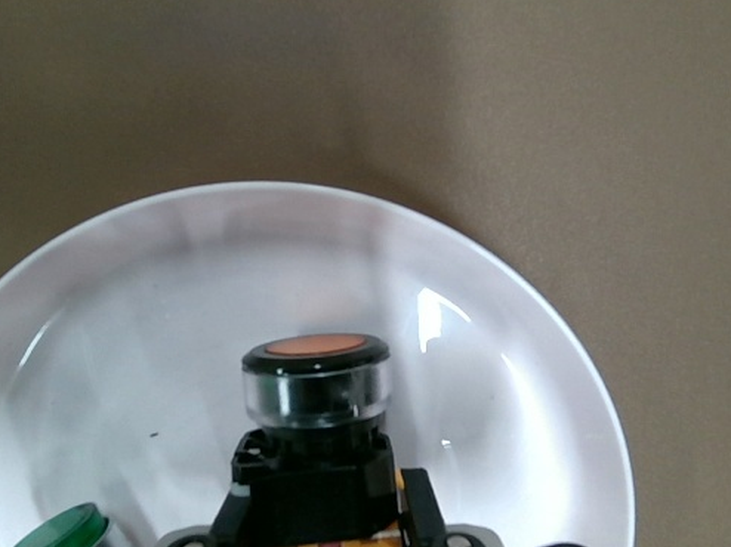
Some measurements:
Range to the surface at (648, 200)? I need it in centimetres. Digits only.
15.1
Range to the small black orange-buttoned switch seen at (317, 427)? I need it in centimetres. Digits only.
12.3
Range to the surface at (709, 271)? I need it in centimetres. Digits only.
15.5
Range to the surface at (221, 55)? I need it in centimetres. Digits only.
14.3
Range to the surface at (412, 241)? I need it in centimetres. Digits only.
14.2
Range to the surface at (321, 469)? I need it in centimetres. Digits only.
12.3
